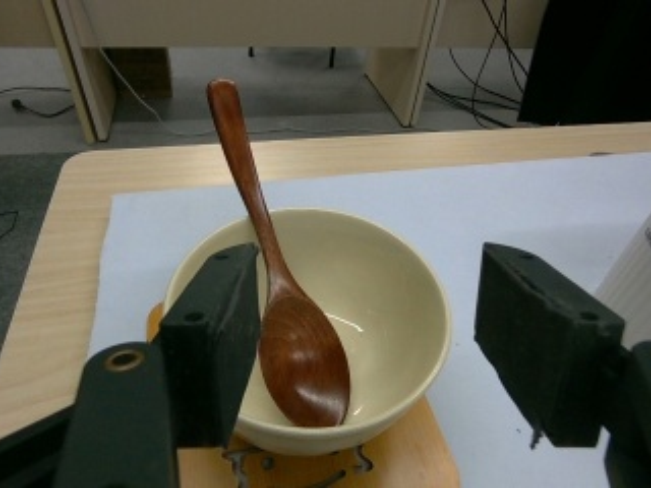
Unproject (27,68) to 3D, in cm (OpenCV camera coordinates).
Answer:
(-132.9, -78.6, 196.3)

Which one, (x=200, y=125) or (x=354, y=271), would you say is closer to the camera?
(x=354, y=271)

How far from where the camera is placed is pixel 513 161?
0.458m

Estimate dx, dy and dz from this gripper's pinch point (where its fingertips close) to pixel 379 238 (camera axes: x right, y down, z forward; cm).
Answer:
(1.6, -0.9, 11.4)

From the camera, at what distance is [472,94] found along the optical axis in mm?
2098

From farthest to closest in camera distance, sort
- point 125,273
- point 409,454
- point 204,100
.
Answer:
point 204,100
point 125,273
point 409,454

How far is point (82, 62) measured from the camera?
140.2cm

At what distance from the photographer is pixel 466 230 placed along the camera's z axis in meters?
0.338

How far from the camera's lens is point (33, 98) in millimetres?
1769

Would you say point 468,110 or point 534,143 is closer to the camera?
point 534,143

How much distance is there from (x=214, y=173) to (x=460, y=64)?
2.284 m

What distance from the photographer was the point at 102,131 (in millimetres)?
1574

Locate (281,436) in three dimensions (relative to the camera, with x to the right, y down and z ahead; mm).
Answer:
(-15, 66, 151)

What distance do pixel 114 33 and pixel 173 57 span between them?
2.813ft

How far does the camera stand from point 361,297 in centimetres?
24.2

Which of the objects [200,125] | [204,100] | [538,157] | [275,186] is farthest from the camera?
[204,100]

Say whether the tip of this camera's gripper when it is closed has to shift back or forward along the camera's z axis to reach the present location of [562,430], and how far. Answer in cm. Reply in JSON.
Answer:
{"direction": "back", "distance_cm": 4.0}

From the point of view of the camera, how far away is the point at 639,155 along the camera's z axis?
0.448m

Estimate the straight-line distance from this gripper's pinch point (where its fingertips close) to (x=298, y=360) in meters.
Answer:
0.103

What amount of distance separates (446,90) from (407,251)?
212.9 centimetres

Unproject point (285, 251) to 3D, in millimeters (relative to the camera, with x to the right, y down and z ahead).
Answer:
(-21, 4, 237)

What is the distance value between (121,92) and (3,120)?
0.434 meters

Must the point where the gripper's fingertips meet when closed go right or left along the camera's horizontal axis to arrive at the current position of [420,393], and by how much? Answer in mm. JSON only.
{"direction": "right", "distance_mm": 22}

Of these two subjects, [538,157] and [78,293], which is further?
[538,157]

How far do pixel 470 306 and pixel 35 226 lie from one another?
4.321 feet

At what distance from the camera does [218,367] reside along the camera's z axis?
0.072 m

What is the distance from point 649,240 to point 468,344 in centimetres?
11.1
